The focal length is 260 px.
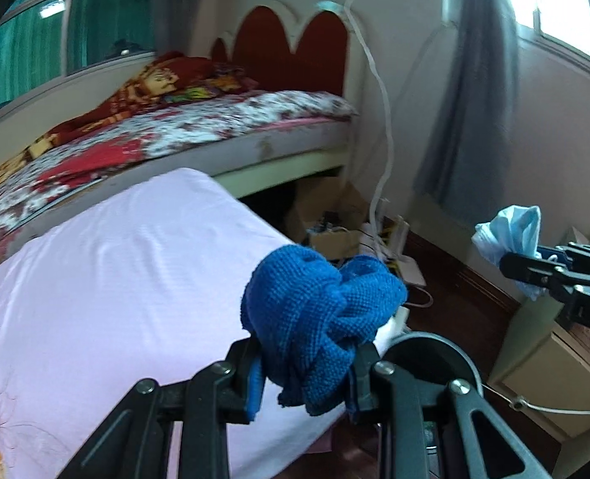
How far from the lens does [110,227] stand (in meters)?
0.353

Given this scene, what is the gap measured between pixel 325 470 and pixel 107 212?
703 mm

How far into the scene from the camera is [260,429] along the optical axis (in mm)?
154

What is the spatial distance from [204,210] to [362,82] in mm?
866

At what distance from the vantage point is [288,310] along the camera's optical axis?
80 millimetres

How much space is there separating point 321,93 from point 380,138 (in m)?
0.292

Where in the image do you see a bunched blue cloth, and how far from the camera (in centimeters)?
(322, 300), 8.0 centimeters

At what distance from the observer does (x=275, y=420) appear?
0.161 metres

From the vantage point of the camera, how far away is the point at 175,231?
0.341 m

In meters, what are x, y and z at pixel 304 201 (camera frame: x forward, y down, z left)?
(1.061, -0.157, -0.039)

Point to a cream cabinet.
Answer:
(532, 367)

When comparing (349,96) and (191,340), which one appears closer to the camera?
(191,340)

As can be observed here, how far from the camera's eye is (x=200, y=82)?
3.667 ft

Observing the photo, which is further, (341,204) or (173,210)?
(341,204)

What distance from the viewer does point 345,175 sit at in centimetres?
109.4

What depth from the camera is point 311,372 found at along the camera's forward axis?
7.4 centimetres

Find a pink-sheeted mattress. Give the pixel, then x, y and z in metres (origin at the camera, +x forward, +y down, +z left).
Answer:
(113,270), at (0.277, 0.037, 0.241)

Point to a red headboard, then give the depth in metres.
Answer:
[293,49], 0.987 metres

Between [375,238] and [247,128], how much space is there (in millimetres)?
614

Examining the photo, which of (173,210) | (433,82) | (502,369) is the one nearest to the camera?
(173,210)

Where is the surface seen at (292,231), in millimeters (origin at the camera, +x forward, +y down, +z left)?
(1009, -33, 9)
